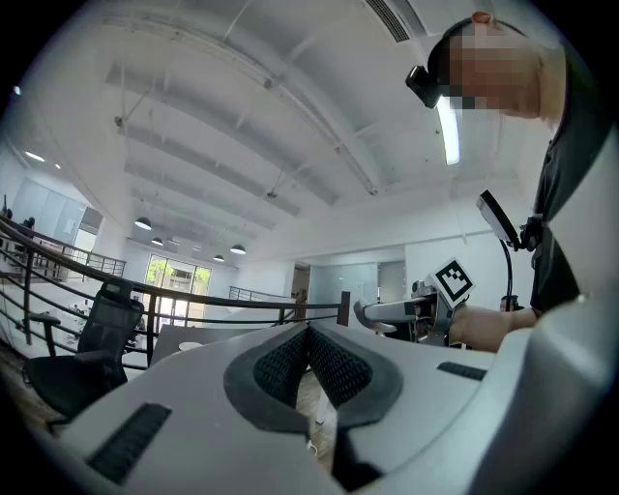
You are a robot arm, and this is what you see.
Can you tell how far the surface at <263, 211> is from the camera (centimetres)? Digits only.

498

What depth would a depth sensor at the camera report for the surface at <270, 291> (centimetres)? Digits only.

524

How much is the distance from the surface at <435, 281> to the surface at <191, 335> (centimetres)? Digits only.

137

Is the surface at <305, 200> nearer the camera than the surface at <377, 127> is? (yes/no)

No

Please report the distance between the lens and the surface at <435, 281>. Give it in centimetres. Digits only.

18

